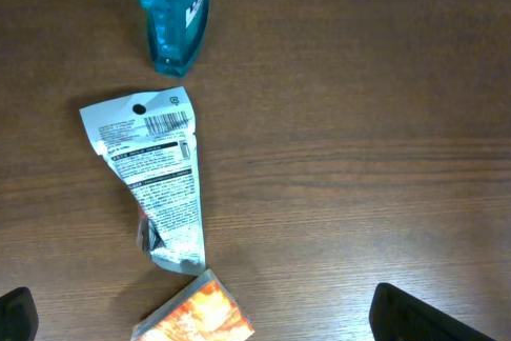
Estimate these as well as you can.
(1) Along the direction of approach, how far does the orange packet lie ahead of the tips? Measure in centimetres.
Solution: 9.6
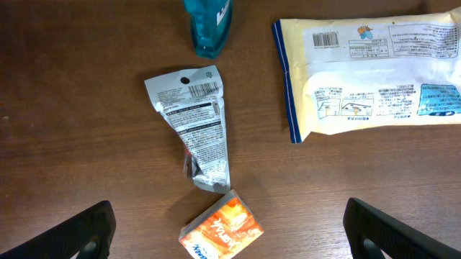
(2) Along the direction of approach, how far does the packet at x=372, y=68 lie ahead of the tips? Measure in centimetres.
Solution: 17.3
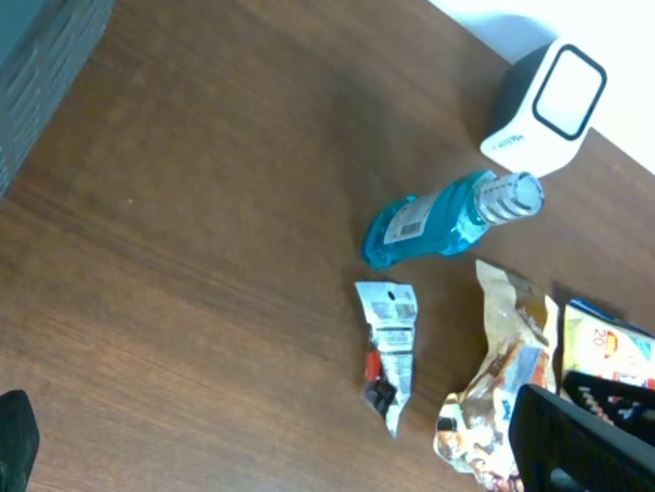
(3) Along the direction of approach, how far does the brown snack bag at x=472, y=443 lie ahead of the tips? Measure in centimetres.
Solution: 24.7
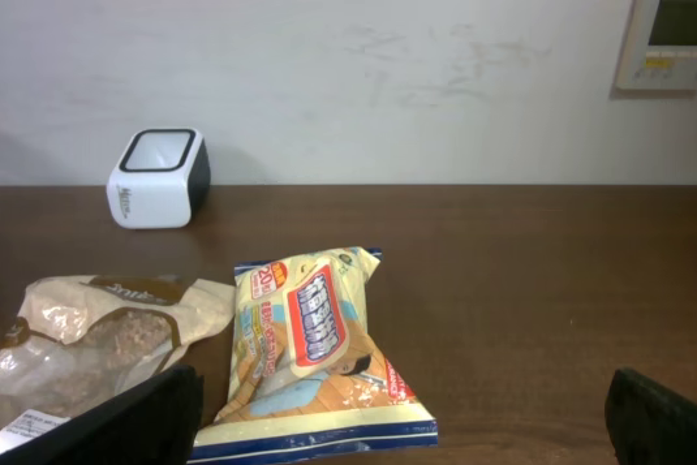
(4) Along the direction of approach, how far does the bag at x=321, y=397 lie ahead of the tips? Measure in centimetres.
Solution: 10.3
